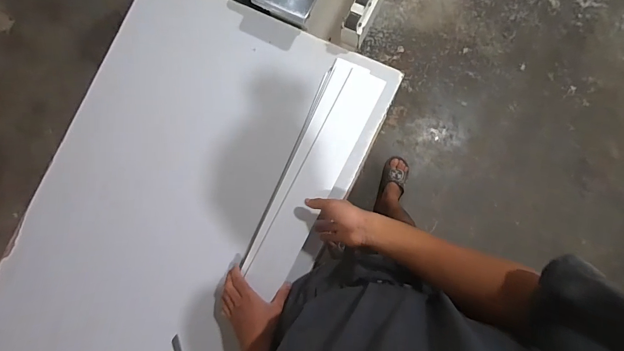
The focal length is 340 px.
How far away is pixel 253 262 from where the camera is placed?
0.727 m

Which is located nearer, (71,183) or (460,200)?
(71,183)

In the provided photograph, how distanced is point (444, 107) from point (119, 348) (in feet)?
5.194

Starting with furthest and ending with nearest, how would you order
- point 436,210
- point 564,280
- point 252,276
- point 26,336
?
point 436,210 > point 26,336 > point 252,276 > point 564,280

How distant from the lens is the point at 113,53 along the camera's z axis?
83.1cm

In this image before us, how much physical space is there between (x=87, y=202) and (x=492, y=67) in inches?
69.83

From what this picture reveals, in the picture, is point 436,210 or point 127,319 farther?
point 436,210

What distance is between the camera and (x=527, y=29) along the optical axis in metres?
1.659

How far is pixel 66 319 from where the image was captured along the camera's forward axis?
0.815 metres

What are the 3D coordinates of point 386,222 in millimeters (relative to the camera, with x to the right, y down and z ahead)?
(127, 79, 574)

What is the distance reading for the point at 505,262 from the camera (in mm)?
450

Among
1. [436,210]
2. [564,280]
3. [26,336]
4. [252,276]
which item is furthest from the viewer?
[436,210]

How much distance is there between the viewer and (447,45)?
1.711 metres

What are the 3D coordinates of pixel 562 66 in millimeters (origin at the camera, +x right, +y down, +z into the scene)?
(1206, -524, 1634)

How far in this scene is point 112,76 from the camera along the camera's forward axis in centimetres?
82.9

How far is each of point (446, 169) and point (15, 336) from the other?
1.651 metres

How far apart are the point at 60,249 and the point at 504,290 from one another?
93.9 cm

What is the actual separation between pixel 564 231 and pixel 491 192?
35.8cm

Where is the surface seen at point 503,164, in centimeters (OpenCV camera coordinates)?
(93.0, -5.3, 164.6)

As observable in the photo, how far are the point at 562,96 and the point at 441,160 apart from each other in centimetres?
64.6

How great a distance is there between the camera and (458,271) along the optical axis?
1.613 feet

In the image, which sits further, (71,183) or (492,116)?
(492,116)

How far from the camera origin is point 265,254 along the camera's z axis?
0.723m
